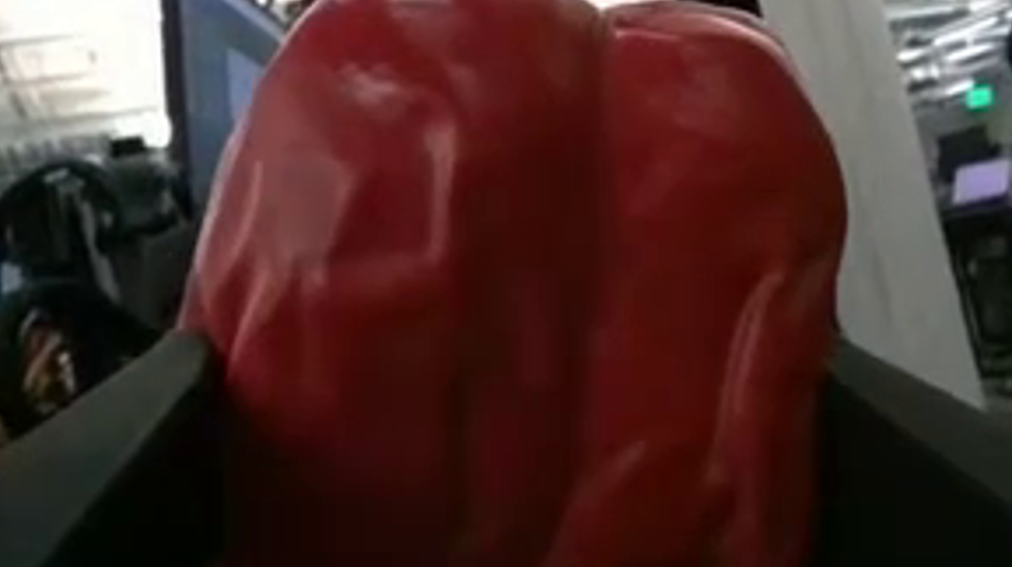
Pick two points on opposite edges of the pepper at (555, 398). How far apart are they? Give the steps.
Actual size ≈ 5.0 cm
Edges: (226, 360), (810, 428)
Apparent size = √((810 − 226)² + (428 − 360)²) = 588 px
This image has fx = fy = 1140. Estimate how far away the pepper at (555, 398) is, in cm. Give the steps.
Depth = focal length × actual size ÷ apparent size = 1140 × 5.0 ÷ 588 = 9.7 cm
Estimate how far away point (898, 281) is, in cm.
396.9
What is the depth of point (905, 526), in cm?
8.2
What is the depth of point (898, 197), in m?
3.959
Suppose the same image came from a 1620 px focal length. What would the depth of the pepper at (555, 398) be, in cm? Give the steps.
Depth = focal length × actual size ÷ apparent size = 1620 × 5.0 ÷ 588 = 13.8 cm
